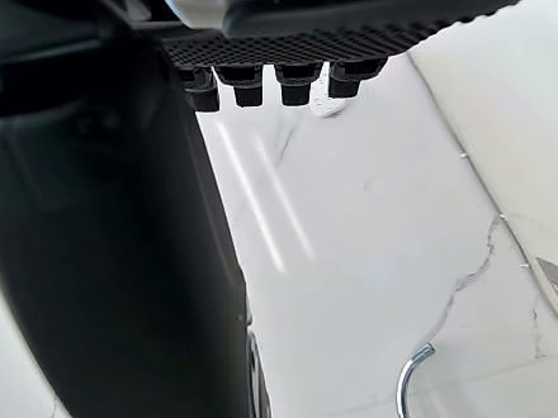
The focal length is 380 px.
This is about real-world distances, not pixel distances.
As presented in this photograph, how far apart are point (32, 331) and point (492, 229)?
0.755 m

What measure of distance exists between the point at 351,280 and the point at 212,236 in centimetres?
73.3

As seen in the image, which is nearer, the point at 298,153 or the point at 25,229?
the point at 25,229

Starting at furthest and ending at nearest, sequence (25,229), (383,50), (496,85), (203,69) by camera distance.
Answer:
(496,85) > (203,69) > (383,50) > (25,229)

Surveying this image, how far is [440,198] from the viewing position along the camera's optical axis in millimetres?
716

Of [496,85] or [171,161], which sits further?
[496,85]

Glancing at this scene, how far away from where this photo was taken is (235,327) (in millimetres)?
72

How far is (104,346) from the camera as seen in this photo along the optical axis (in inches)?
2.17

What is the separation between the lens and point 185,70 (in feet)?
0.348

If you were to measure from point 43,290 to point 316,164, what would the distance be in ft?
2.512

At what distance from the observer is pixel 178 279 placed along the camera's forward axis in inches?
2.26

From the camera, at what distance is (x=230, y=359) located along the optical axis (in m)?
0.068

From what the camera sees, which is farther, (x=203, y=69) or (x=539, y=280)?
(x=539, y=280)

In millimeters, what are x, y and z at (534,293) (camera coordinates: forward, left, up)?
(664, -429, -140)

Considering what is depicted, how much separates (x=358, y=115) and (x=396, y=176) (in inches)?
5.74

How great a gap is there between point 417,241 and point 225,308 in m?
0.715

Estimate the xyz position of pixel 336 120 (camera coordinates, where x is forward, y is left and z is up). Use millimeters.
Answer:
(784, -120, 185)

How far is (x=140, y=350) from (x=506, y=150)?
51.9cm

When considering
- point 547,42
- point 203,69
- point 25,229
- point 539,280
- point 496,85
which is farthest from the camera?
point 539,280

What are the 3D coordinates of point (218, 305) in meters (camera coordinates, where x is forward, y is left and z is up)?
(0.066, 0.010, -0.016)

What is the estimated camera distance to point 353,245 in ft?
2.527

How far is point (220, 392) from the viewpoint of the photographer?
0.067 m

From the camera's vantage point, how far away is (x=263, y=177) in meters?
0.845
